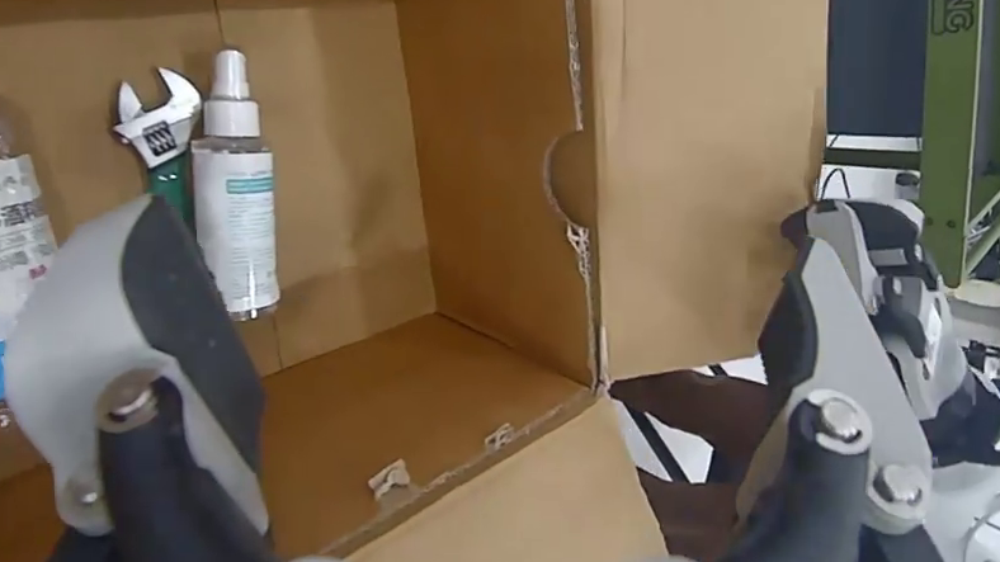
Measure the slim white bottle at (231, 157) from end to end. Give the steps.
True span ≈ 13.9 cm
Edges: (225, 50), (240, 318)
Apparent span = sqrt((240 - 225)^2 + (318 - 50)^2) = 268 px
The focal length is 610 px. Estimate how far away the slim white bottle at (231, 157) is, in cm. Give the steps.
Distance = focal length * true span / apparent span = 610 * 13.9 / 268 = 31.6 cm
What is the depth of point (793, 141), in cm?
31.9
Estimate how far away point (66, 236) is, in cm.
29.2
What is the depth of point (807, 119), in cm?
31.6
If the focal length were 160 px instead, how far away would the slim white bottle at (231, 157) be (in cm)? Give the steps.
Distance = focal length * true span / apparent span = 160 * 13.9 / 268 = 8.3 cm
